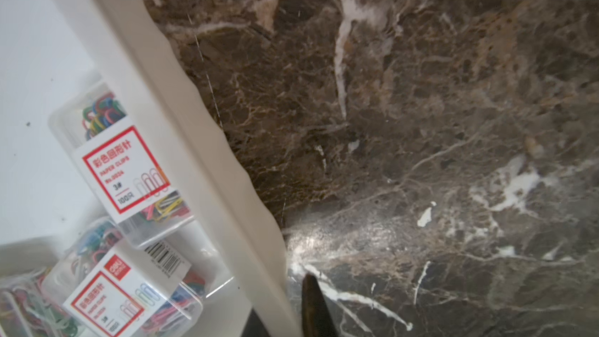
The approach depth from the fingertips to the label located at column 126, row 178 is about 2.7 cm.
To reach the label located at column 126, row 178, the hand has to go left.
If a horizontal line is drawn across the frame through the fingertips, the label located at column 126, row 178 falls above it.
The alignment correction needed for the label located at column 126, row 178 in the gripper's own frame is 7.3 cm left and 3.3 cm up.
